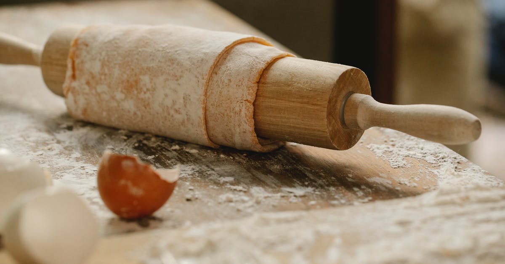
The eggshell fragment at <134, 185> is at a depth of 529 millimetres.
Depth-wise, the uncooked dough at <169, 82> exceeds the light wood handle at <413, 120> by 88 millimetres.
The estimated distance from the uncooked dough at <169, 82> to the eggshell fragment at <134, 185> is 151 millimetres.
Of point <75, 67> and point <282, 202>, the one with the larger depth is point <75, 67>.
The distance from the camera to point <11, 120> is 737 millimetres.
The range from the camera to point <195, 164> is 631 millimetres.
